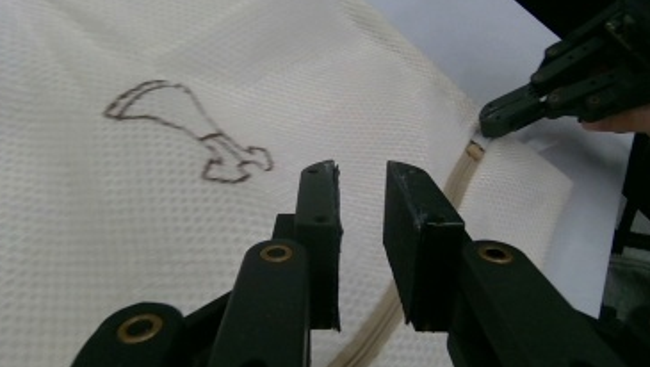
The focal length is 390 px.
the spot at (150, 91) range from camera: 20.4 cm
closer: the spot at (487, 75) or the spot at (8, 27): the spot at (8, 27)
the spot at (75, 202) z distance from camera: 16.5 cm
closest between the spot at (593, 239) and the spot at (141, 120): the spot at (141, 120)
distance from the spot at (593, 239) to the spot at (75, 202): 33.8 cm
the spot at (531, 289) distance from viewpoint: 6.3 cm
